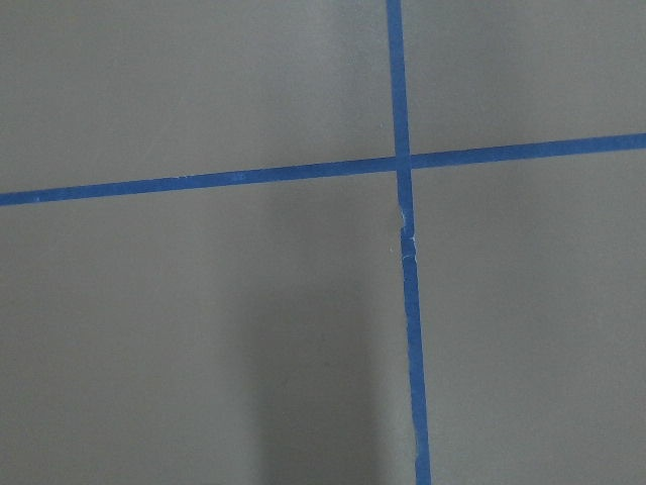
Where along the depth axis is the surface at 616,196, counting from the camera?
It's about 30.6 centimetres away.

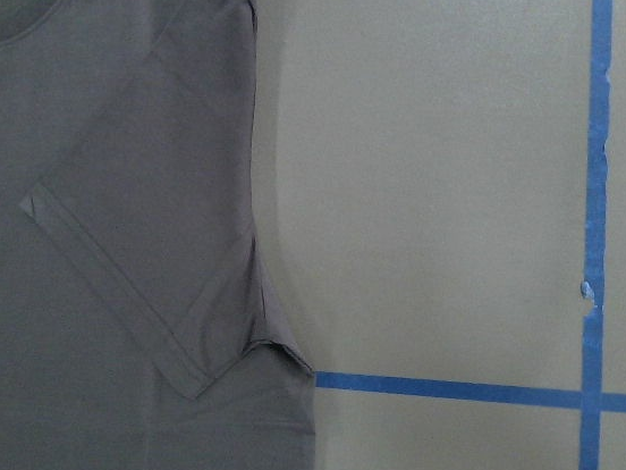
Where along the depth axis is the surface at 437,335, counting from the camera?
It's about 30.0 centimetres away.

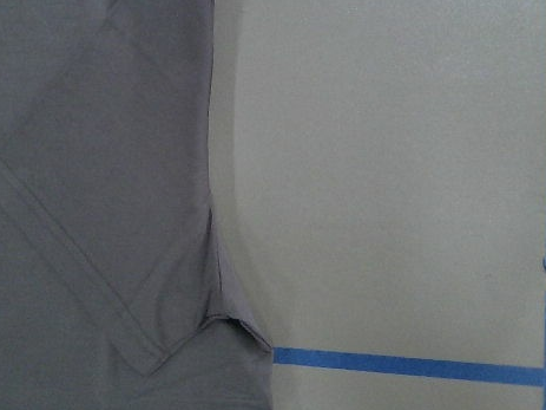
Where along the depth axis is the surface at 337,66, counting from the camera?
It's about 30.8 centimetres away.

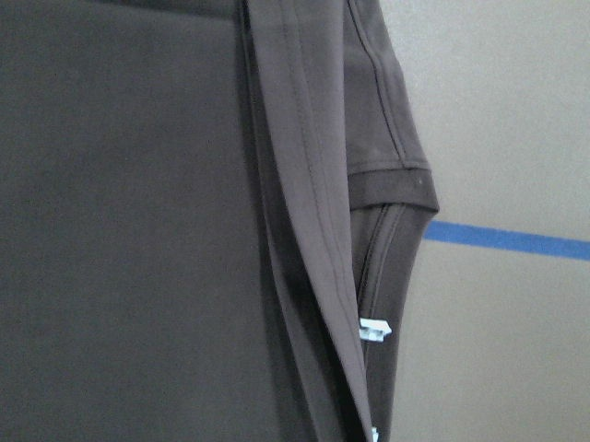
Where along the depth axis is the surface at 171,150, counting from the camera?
It's about 19.2 centimetres away.

